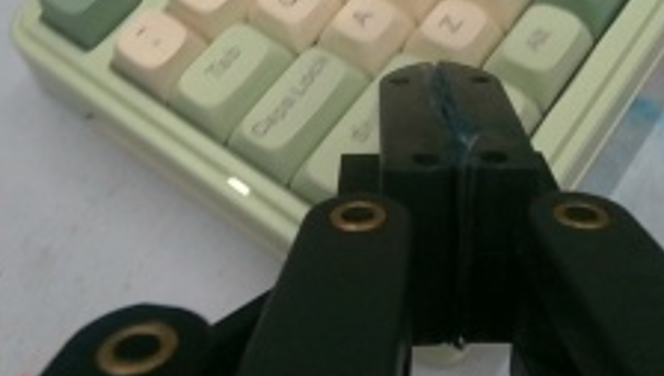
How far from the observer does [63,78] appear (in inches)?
6.56

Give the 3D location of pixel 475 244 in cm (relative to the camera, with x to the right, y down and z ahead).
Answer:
(1.9, 0.8, 8.5)

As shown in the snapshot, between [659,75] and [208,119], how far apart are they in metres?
0.12

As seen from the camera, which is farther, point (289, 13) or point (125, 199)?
point (125, 199)

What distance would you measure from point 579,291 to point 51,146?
16.7 centimetres

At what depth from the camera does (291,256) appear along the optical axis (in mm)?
73

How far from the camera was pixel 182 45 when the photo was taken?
0.15 m

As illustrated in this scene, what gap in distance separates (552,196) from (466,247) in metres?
0.01

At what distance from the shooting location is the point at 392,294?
66 mm

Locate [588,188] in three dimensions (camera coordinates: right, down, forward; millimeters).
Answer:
(63, 0, 152)

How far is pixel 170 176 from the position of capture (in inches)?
6.78

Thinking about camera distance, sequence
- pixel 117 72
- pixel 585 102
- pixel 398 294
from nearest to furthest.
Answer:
pixel 398 294 → pixel 585 102 → pixel 117 72

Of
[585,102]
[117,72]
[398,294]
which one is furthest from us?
[117,72]

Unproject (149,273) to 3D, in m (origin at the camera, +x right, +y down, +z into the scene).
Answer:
(-0.045, 0.021, 0.169)

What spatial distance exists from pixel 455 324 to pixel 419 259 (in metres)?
0.01

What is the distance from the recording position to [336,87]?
144 millimetres

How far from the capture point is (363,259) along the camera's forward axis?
0.07 meters

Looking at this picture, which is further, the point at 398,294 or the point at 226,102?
the point at 226,102

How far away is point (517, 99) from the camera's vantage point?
0.13 meters

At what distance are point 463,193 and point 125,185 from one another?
0.12 metres

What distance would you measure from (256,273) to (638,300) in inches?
4.41

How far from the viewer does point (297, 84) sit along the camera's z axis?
14.6 centimetres

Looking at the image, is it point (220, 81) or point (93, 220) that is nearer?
point (220, 81)
